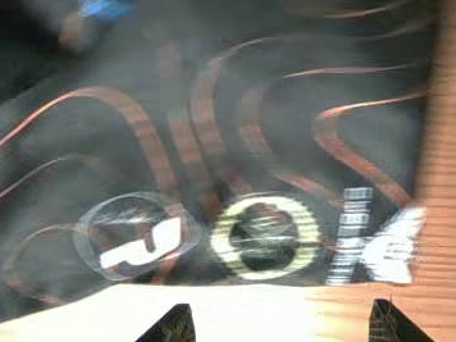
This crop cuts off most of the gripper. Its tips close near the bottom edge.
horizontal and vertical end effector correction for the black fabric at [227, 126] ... 2.2 centimeters left, then 2.2 centimeters up
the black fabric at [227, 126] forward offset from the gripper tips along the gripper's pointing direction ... 9.2 centimeters
